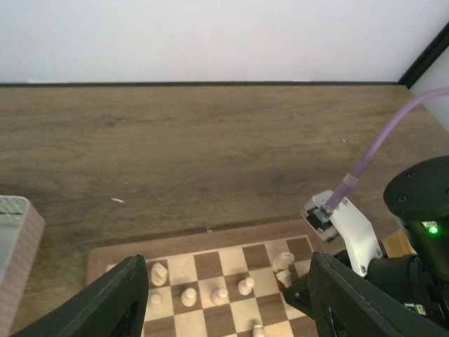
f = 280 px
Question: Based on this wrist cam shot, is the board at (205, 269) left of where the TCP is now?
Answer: yes

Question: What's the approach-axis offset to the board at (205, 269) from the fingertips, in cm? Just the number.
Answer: 16.9

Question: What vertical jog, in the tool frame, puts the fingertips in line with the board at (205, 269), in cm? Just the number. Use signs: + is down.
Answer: 16.7

